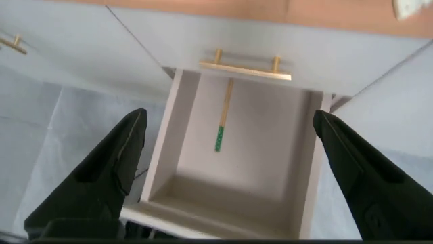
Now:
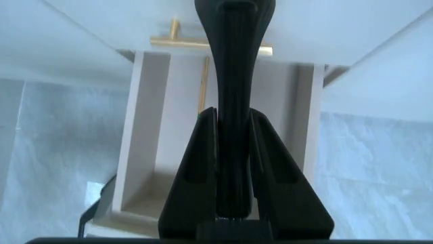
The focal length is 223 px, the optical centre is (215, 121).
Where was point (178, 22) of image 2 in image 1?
[221, 51]
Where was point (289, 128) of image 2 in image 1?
[298, 146]
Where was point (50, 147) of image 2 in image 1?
[76, 147]
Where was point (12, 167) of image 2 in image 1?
[39, 162]
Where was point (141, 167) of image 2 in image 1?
[167, 166]
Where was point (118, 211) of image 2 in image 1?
[146, 201]
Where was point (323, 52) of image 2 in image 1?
[330, 82]
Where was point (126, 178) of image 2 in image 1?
[155, 173]
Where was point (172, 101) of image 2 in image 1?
[198, 113]
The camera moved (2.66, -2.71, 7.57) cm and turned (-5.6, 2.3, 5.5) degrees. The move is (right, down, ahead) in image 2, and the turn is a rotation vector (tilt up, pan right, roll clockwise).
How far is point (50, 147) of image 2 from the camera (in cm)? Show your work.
Same point in image 1: (76, 147)
Lens distortion: small
With the camera's turn undone = (76, 147) rotated by (5.6, -2.3, -5.5) degrees = (67, 139)
Shift in x = 67 - 50 = 17 px
Pixels from centre = 67 - 215 = -148 px
Depth = (focal length * move right - pixels from centre * move ahead) / shift = (223 * 2.66 - (-148) * 7.57) / 17 = (593.18 - (-1120.36)) / 17 = 1713.54 / 17 = 100.8 cm
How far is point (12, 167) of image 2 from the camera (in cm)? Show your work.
Same point in image 1: (39, 162)
Lens distortion: small
With the camera's turn undone = (39, 162) rotated by (5.6, -2.3, -5.5) degrees = (31, 158)
Shift in x = 31 - 12 = 19 px
Pixels from centre = 31 - 215 = -184 px
Depth = (focal length * move right - pixels from centre * move ahead) / shift = (223 * 2.66 - (-184) * 7.57) / 19 = (593.18 - (-1392.88)) / 19 = 1986.06 / 19 = 104.5 cm
